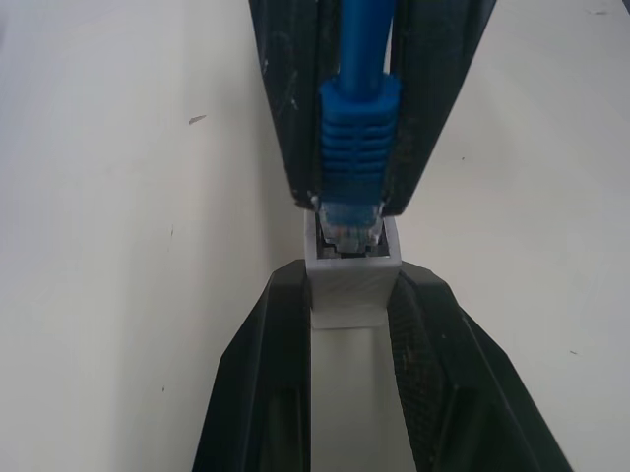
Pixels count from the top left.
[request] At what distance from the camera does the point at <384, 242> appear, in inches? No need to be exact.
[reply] 3 in
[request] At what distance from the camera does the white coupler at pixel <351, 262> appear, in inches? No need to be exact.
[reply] 3 in
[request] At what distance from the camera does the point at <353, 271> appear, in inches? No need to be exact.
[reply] 3 in
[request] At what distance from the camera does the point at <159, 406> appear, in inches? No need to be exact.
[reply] 4 in
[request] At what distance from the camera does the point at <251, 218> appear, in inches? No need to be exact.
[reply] 5 in
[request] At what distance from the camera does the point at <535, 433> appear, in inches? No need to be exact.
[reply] 2 in
